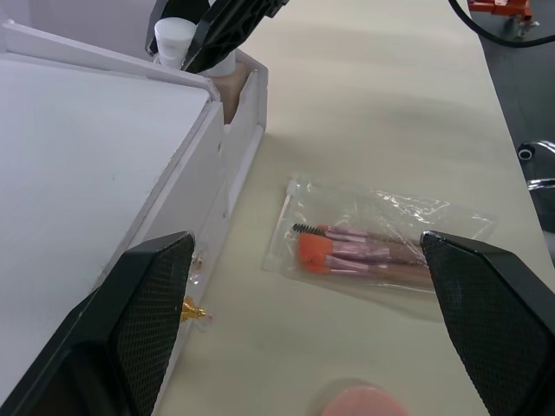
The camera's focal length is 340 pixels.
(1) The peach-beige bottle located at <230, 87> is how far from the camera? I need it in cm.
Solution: About 25 centimeters from the camera.
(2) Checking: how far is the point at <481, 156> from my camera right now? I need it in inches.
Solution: Around 12 inches.
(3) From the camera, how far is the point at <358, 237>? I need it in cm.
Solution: It's about 25 centimeters away.
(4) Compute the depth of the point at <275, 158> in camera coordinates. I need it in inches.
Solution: Depth: 12 inches.
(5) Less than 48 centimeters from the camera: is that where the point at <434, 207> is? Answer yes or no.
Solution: yes
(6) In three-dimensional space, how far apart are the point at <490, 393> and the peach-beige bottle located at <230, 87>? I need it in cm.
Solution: My estimate is 24 centimeters.
